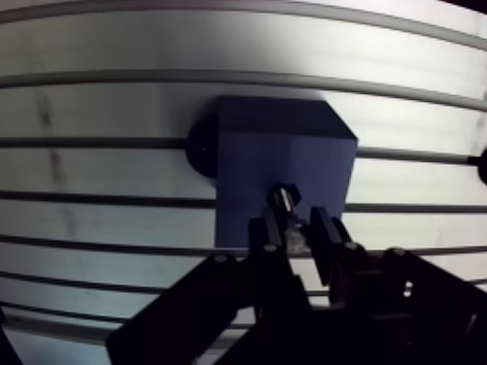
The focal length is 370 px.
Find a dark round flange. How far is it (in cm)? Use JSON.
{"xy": [201, 147], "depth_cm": 25.1}
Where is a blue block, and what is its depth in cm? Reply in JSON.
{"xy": [281, 160], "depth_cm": 19.4}
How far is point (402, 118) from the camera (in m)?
0.255
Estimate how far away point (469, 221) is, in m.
0.305
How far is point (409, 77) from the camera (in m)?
0.239
